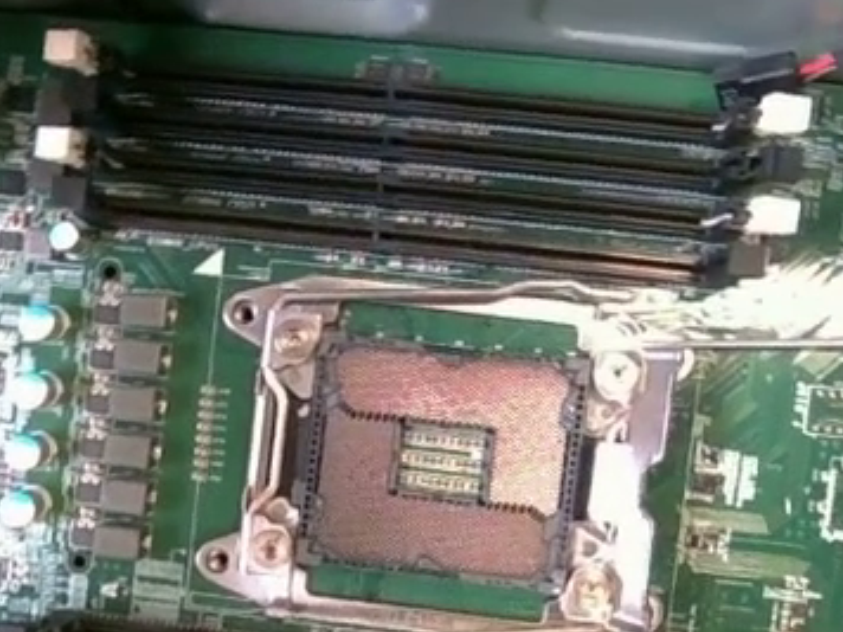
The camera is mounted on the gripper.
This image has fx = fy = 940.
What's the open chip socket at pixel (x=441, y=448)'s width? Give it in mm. Around 58 millimeters across.
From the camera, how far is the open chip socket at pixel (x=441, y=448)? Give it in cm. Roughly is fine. 21 centimeters from the camera.
